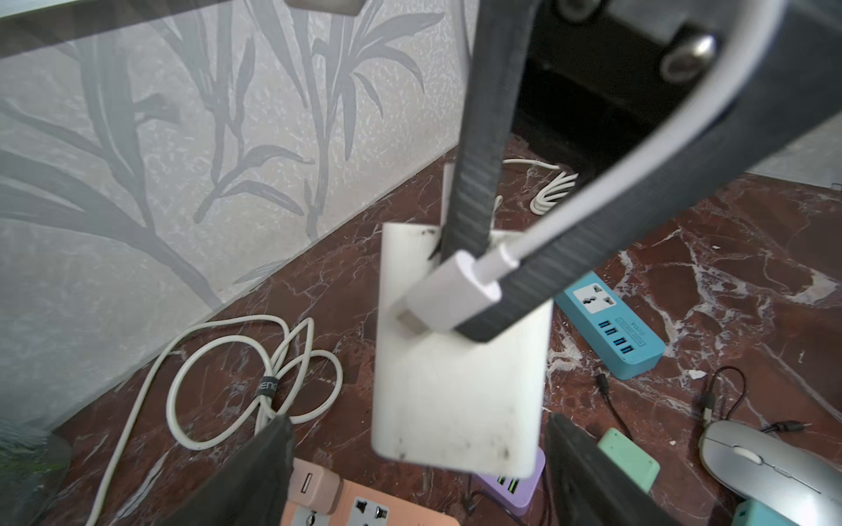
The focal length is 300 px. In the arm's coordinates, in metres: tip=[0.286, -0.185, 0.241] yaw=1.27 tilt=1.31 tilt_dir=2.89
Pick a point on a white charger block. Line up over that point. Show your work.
White charger block: pixel (456, 387)
Where the gripper would land: (419, 428)
Error right in the picture ≈ 0.014 m
Error up in the picture ≈ -0.002 m
Picture right, in the arm's axes = (cos(yaw), sin(yaw)) = (cos(1.27), sin(1.27)) = (0.296, 0.955)
Picture up, in the arm's axes = (-sin(yaw), cos(yaw)) = (-0.955, 0.296)
Move = error right × picture right + error up × picture up = 0.014 × (0.296, 0.955) + (-0.002) × (-0.955, 0.296) = (0.006, 0.013) m
Target = tip + move = (0.286, -0.185) + (0.006, 0.013) = (0.292, -0.172) m
Length of the move = √(0.006² + 0.013²) = 0.014 m
Already lined up (within 0.02 m)? 0.014 < 0.02, so yes
